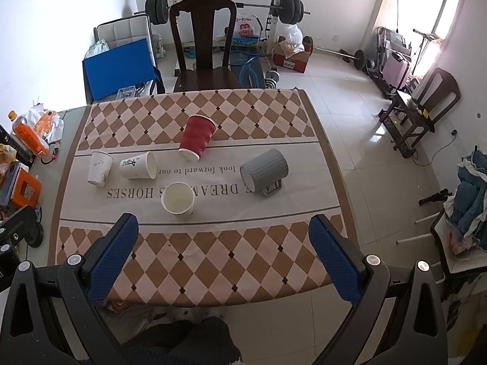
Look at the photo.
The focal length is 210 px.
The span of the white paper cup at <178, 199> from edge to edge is 7.8 centimetres.
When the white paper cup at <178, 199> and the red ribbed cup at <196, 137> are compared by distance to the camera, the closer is the white paper cup.
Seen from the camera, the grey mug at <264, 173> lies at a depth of 49.5 centimetres.
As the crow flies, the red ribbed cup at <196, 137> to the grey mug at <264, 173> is 20.6 centimetres.
